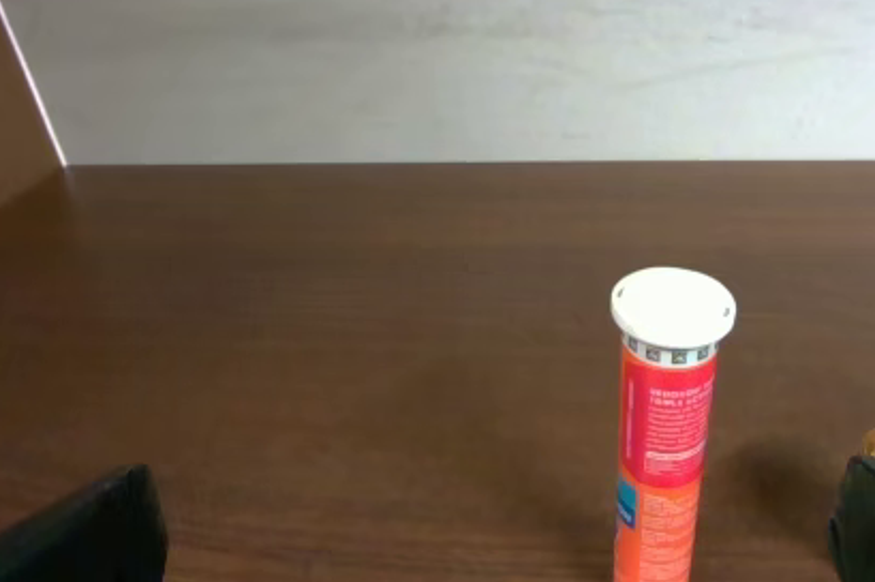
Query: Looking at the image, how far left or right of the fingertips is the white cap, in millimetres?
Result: 45 right
